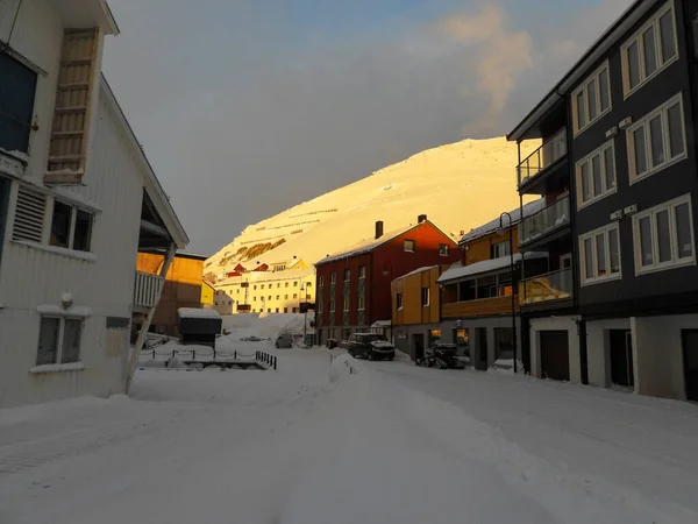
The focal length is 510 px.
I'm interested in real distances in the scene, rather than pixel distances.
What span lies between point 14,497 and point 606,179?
19.6 m

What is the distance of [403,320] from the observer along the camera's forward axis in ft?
137

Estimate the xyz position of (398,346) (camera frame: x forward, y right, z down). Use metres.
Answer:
(42.50, 4.12, 7.03)

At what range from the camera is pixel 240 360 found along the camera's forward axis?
31.1m

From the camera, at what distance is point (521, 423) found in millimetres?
10492

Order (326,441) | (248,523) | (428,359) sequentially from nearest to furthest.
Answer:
(248,523)
(326,441)
(428,359)

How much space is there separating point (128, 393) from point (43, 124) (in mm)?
7928

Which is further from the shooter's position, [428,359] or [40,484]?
[428,359]

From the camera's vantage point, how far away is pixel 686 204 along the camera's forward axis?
14.5 meters

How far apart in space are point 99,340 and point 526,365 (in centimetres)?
1946

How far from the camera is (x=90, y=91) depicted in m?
11.5

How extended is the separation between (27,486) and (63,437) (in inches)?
122

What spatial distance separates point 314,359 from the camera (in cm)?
3925

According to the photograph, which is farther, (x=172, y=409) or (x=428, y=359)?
(x=428, y=359)

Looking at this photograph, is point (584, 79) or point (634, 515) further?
point (584, 79)

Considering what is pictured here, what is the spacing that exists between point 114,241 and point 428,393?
10051 millimetres

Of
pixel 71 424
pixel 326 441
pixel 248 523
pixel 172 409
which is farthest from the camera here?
pixel 172 409

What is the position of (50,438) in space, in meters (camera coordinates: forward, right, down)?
(8.67, -5.08, 3.00)

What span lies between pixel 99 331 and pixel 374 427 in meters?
8.63

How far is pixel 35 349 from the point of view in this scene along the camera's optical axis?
11.0m

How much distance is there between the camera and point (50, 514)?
5.00m

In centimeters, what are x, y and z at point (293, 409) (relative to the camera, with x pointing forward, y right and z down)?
(1237, -134, 357)

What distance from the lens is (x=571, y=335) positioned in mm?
21297
